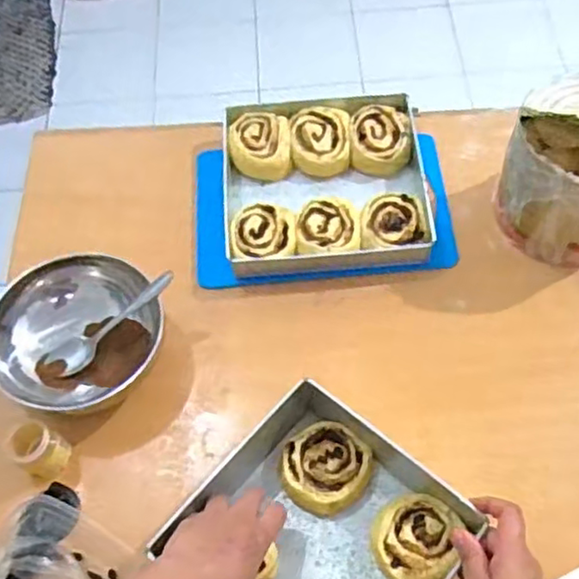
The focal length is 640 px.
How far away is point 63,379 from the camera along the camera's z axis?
672 millimetres

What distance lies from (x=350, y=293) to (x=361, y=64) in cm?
135.1

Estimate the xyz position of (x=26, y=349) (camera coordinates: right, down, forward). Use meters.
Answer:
(-0.255, 0.060, 0.648)

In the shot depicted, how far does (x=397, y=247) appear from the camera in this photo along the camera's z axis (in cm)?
69.4

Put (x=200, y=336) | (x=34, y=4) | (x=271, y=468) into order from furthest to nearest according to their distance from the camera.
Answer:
(x=34, y=4) → (x=200, y=336) → (x=271, y=468)

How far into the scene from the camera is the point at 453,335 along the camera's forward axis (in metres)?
0.664

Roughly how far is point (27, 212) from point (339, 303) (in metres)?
0.382

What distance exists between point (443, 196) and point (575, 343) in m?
0.233

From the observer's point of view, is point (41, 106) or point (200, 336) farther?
point (41, 106)

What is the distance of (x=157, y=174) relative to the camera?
80.4 centimetres

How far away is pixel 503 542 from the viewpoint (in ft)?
1.538

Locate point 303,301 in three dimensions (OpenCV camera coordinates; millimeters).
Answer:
(16, 14, 699)

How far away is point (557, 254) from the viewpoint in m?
0.680

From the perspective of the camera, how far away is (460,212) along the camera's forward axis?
29.58 inches

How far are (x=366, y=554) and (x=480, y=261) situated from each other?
33.5 cm

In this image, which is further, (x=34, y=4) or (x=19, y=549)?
(x=34, y=4)

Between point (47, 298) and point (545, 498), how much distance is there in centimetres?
52.1

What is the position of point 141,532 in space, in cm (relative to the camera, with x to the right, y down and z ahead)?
(-13.6, 22.5, 58.7)

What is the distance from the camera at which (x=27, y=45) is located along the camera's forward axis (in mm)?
2034

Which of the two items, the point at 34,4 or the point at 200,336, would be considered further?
the point at 34,4

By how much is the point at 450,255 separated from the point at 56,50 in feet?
5.560

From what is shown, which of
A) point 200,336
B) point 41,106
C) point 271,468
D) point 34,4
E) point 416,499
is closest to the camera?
point 416,499

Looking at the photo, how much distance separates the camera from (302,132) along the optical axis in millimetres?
786
